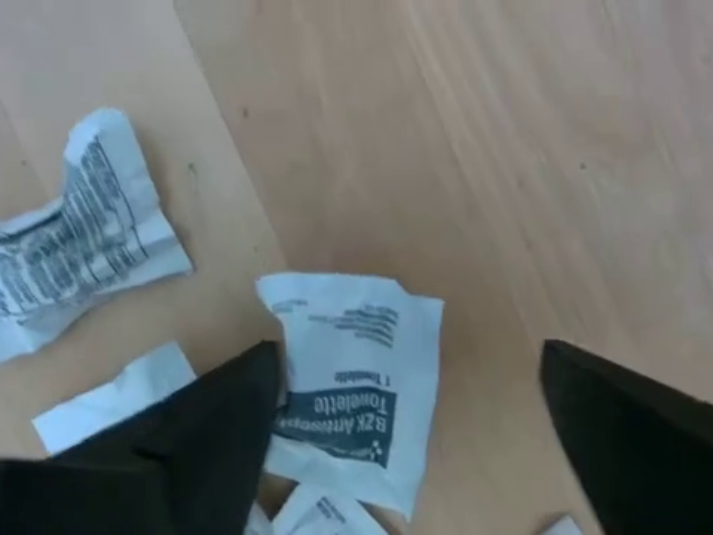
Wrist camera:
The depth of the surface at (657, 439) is 68 millimetres.
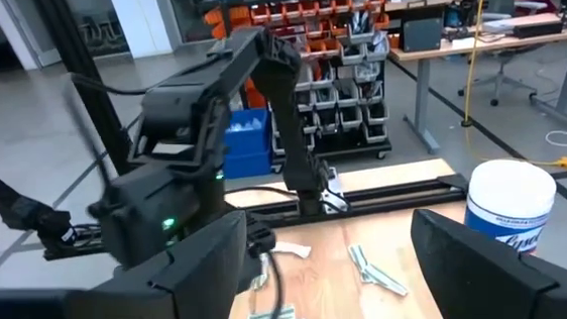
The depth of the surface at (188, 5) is 5799 millimetres.
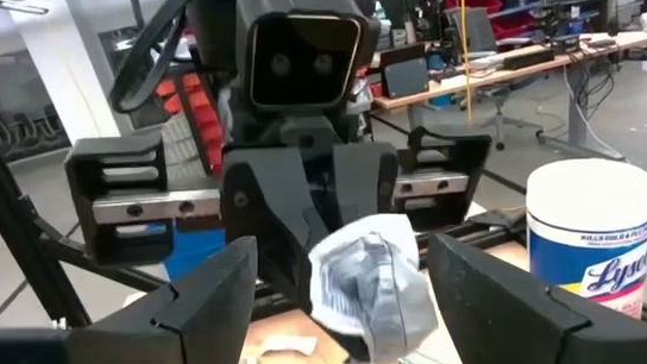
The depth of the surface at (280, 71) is 168 millimetres.
